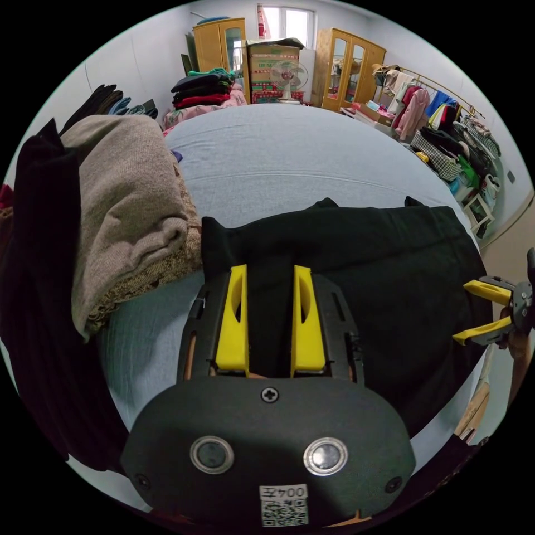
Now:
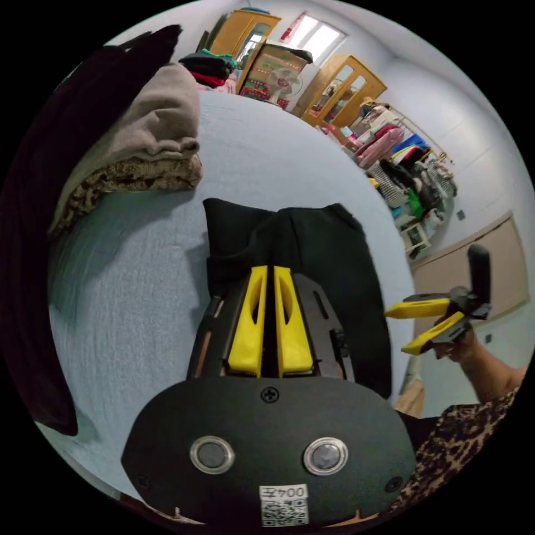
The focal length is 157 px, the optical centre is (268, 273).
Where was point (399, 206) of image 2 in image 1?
[456, 178]
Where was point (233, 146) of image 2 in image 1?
[250, 178]
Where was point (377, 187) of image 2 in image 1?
[428, 161]
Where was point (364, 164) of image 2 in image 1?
[404, 137]
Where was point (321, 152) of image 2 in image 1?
[361, 144]
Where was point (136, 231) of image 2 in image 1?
[163, 331]
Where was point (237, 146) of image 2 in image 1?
[255, 175]
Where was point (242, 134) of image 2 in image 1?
[258, 154]
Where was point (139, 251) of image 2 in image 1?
[171, 354]
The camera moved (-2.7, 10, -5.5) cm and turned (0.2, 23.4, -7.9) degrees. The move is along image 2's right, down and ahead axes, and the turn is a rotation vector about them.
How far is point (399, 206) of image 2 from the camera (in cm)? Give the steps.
Same point in image 1: (456, 178)
Lens distortion: too large to triangulate
Depth by eye ≈ 121.9 cm
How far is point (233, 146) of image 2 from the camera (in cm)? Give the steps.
Same point in image 1: (250, 178)
Lens distortion: too large to triangulate
Depth by eye ≈ 26.7 cm
